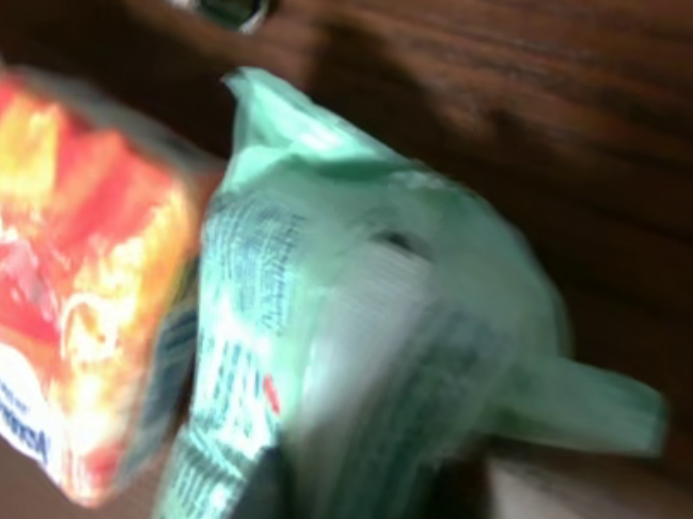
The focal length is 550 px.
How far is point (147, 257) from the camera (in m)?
0.092
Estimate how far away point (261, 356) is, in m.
0.082
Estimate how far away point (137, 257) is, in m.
0.093
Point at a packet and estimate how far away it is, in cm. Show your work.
Location: (67, 361)
Opposite edges: (47, 472), (111, 103)
Span in pixels = √((111 - 47)² + (472 - 103)²) = 375 px
Actual span ≈ 7.4 cm
Distance from the camera = focal length · actual span / span in pixels = 550 · 7.4 / 375 = 10.9 cm
